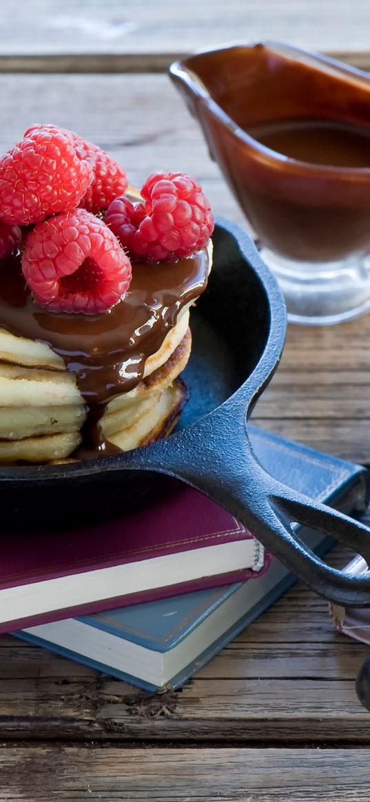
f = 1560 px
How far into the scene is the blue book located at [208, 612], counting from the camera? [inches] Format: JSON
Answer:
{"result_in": 13.4}
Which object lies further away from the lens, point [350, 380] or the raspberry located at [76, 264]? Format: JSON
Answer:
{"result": "point [350, 380]"}
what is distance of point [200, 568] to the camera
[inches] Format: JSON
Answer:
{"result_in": 13.6}
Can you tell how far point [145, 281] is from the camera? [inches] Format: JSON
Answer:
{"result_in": 13.5}
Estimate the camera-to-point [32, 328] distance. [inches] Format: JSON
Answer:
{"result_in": 13.0}
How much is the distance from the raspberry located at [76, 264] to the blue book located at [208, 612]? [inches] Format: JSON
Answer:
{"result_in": 3.2}
